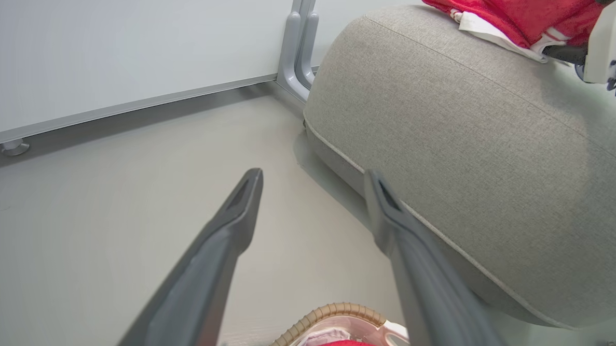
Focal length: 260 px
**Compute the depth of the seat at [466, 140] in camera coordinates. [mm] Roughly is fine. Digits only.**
315

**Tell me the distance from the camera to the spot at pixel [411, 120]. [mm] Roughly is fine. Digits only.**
350

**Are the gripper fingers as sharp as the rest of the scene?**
No, the gripper fingers look blurrier than the grey upholstery and the panel behind.

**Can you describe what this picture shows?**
Two dark gripper fingers reach over a pale floor toward a rounded grey upholstered piece with red and white fabric on top, with a white panel behind and part of a woven-rimmed container at the bottom edge.

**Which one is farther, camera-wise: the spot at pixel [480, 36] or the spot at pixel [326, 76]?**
spot at pixel [326, 76]

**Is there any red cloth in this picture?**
Yes, there is red cloth at the top right.

